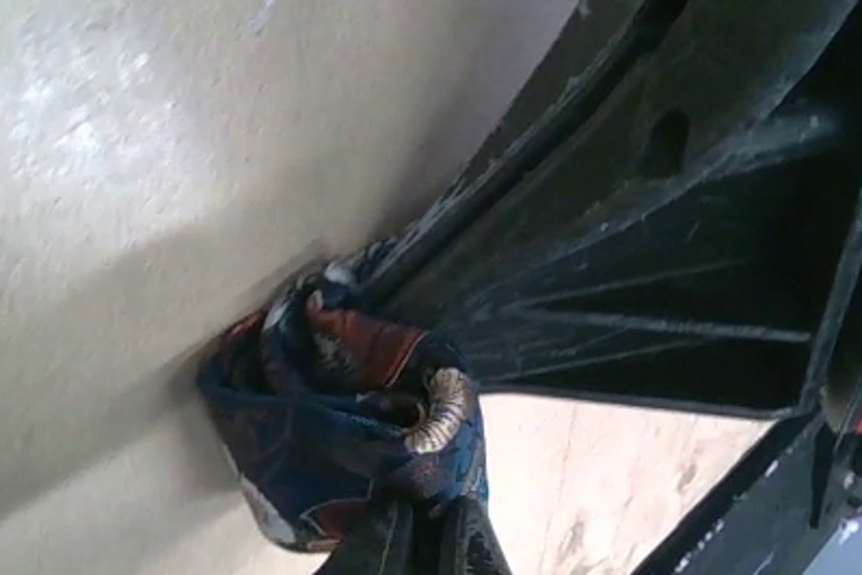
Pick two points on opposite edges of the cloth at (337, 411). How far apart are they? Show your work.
Real span ≈ 3.8 cm
Opposite edges: (232, 456), (459, 360)
Apparent span = √((459 − 232)² + (456 − 360)²) = 246 px
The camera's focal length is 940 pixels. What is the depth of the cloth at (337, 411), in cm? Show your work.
Distance from the camera = focal length × real span ÷ apparent span = 940 × 3.8 ÷ 246 = 14.5 cm
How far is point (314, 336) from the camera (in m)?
0.15
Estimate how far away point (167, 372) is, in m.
0.15
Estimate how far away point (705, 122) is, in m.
0.11
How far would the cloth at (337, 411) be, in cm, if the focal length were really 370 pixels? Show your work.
Distance from the camera = focal length × real span ÷ apparent span = 370 × 3.8 ÷ 246 = 5.7 cm
